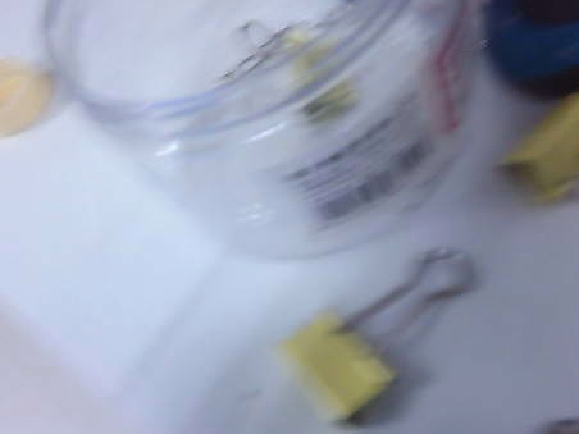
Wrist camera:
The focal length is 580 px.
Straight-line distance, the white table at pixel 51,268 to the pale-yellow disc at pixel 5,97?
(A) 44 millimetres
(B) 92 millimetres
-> B
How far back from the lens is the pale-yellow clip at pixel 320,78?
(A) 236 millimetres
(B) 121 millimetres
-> B
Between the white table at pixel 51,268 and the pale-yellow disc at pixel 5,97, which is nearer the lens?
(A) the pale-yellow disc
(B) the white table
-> B
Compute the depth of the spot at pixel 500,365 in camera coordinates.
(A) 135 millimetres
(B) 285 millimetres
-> A
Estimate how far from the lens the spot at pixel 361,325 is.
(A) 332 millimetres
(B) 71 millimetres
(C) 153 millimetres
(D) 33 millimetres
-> C
